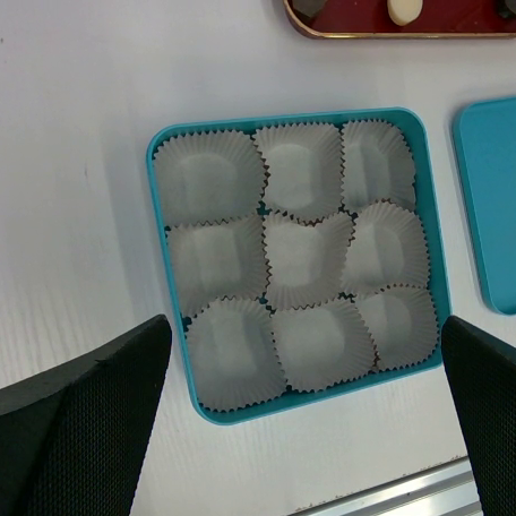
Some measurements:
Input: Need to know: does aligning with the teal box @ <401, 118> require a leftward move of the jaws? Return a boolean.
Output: false
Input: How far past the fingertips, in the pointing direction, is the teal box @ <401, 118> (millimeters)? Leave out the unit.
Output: 200
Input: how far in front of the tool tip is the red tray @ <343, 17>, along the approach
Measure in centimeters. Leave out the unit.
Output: 28.6
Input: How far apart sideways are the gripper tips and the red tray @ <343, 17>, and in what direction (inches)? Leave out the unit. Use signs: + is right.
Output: 1.1
